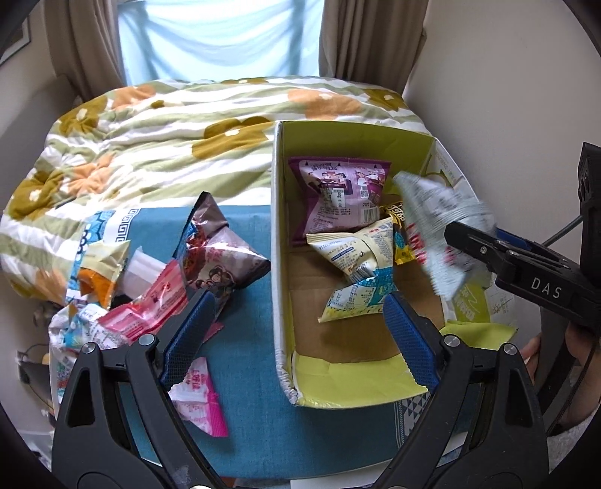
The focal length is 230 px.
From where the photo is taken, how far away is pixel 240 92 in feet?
2.627

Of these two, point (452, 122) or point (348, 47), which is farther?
point (348, 47)

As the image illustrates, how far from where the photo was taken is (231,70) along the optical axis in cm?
104.0

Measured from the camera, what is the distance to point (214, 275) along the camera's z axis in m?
0.225

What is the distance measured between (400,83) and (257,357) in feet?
4.531

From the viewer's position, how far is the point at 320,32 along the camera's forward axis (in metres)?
0.818

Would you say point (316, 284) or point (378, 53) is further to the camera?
point (378, 53)

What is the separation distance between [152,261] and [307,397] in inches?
9.79

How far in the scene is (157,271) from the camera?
248 mm

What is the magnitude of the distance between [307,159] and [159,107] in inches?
33.67

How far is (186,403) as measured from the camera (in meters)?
0.162

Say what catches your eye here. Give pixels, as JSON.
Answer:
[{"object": "yellow-green cardboard box", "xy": [280, 263]}]

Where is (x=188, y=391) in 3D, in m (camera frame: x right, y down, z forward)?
(-0.117, 0.167, 0.175)

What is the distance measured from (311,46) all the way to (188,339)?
4.634ft

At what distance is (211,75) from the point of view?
3.390 ft

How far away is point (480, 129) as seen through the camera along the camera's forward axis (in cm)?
59.1

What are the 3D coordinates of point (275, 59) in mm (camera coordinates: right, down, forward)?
(-143, -969, 1040)
